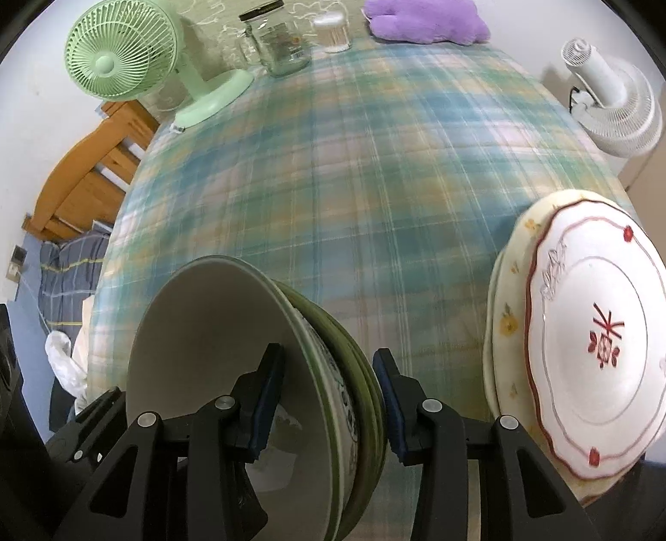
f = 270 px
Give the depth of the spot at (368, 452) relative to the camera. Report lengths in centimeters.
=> 7.1 centimeters
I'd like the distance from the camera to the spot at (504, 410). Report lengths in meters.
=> 0.098 meters
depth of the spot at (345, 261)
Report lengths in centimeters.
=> 19.5 centimeters
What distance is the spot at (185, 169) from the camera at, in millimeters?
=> 309 millimeters
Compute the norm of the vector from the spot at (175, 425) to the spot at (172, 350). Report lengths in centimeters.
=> 6.3 centimeters
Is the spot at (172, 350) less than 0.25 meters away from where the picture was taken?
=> yes
